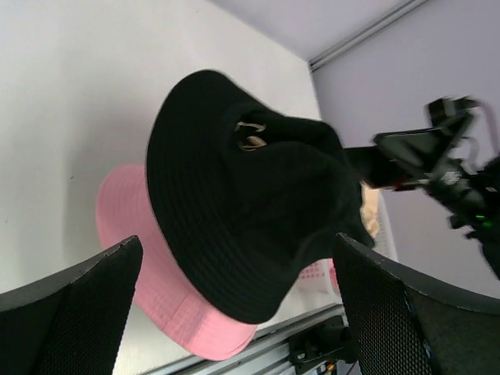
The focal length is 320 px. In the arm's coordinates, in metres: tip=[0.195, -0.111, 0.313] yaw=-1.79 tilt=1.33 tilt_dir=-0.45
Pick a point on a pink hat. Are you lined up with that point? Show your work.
Pink hat: pixel (166, 295)
Going straight down, the gripper lands at: (55, 284)
Error right in the image ≈ 0.066 m
Error up in the image ≈ -0.015 m
Image right, in the arm's axes = (cos(yaw), sin(yaw)) = (cos(-1.79), sin(-1.79)) = (-0.217, -0.976)
Image up, in the arm's axes = (-sin(yaw), cos(yaw)) = (0.976, -0.217)
Move = error right · image right + error up · image up = 0.066 · (-0.217, -0.976) + (-0.015) · (0.976, -0.217) = (-0.029, -0.061) m
Goal = tip + move = (0.195, -0.111) + (-0.029, -0.061) = (0.166, -0.172) m
Distance to move = √((-0.029)² + (-0.061)²) = 0.068 m
Lined up (within 0.02 m)? 0.068 ≥ 0.02, so no
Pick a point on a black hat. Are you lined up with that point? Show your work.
Black hat: pixel (256, 188)
Going straight down, the gripper lands at: (55, 284)
Error right in the image ≈ 0.086 m
Error up in the image ≈ 0.068 m
Image right, in the arm's axes = (cos(yaw), sin(yaw)) = (cos(-1.79), sin(-1.79)) = (-0.217, -0.976)
Image up, in the arm's axes = (-sin(yaw), cos(yaw)) = (0.976, -0.217)
Move = error right · image right + error up · image up = 0.086 · (-0.217, -0.976) + 0.068 · (0.976, -0.217) = (0.048, -0.099) m
Goal = tip + move = (0.195, -0.111) + (0.048, -0.099) = (0.243, -0.210) m
Distance to move = √(0.048² + (-0.099)²) = 0.110 m
Lined up (within 0.02 m)? 0.110 ≥ 0.02, so no
